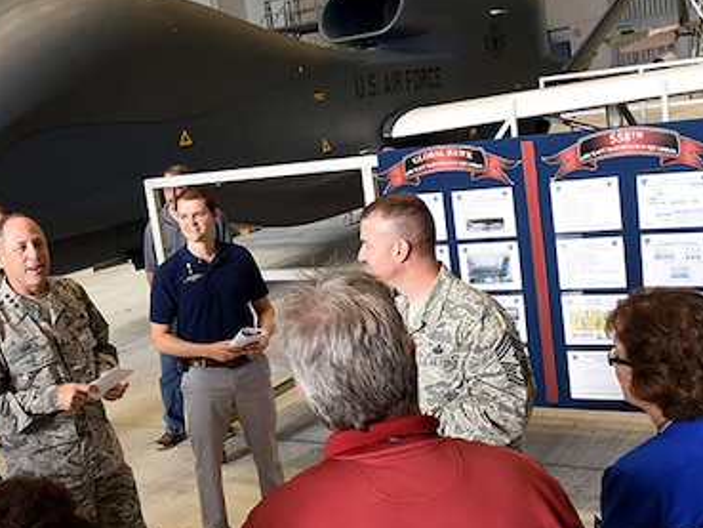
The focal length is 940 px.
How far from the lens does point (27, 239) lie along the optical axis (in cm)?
312

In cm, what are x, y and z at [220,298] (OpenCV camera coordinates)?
(-56, 15, 399)

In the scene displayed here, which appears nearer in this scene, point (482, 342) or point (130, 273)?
point (482, 342)

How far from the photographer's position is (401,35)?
10.0 meters

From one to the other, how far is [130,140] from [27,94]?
91 centimetres

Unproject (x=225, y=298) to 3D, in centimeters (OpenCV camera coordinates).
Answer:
(-54, 15, 399)

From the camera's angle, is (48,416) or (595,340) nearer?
(48,416)

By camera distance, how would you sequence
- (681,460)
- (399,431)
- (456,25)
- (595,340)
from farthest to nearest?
(456,25) → (595,340) → (681,460) → (399,431)

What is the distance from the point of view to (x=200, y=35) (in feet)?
25.5

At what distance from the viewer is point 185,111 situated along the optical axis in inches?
298

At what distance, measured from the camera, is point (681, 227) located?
13.7 ft

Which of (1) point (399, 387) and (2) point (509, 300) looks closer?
(1) point (399, 387)

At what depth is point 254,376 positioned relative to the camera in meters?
4.01

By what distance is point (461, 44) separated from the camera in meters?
10.5

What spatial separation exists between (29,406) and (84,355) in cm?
31

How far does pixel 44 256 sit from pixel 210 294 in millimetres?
940

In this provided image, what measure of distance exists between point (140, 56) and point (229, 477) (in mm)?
3658

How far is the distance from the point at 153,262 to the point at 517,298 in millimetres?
2241

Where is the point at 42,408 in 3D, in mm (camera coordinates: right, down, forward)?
(-1037, 485, 3043)

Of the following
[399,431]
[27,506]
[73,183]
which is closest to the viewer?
[27,506]

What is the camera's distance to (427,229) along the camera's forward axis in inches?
111

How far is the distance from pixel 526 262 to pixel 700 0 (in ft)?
58.8

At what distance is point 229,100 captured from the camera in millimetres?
7963
